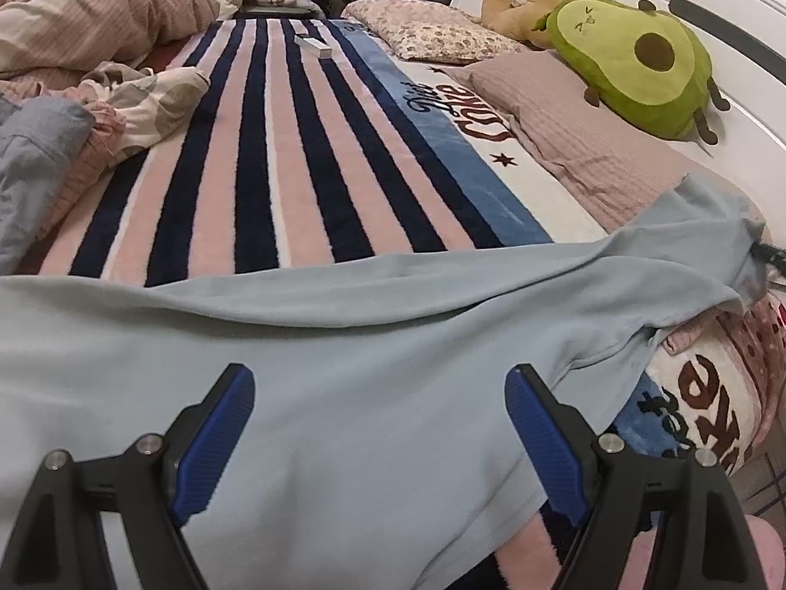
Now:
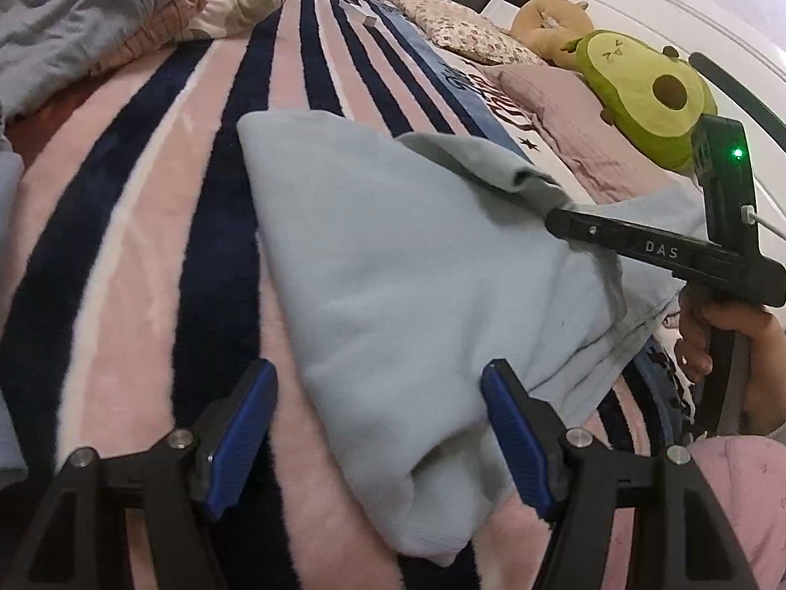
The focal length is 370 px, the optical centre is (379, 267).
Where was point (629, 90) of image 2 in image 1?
[610, 59]
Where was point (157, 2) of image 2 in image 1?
[70, 153]
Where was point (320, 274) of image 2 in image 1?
hidden
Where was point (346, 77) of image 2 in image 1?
[284, 149]
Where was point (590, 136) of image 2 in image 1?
[571, 131]
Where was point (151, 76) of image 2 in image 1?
[89, 224]
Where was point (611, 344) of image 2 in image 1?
hidden
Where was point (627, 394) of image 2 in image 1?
hidden
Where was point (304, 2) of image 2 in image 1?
[256, 51]
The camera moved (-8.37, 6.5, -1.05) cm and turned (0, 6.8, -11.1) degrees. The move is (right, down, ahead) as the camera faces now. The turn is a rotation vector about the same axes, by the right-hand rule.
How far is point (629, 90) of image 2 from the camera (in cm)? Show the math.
Same point in image 1: (610, 59)
Lens distortion: too large to triangulate
Depth ≈ 56.4 cm
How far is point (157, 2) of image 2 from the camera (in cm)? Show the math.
Same point in image 1: (70, 153)
Lens distortion: too large to triangulate
Depth ≈ 19.6 cm
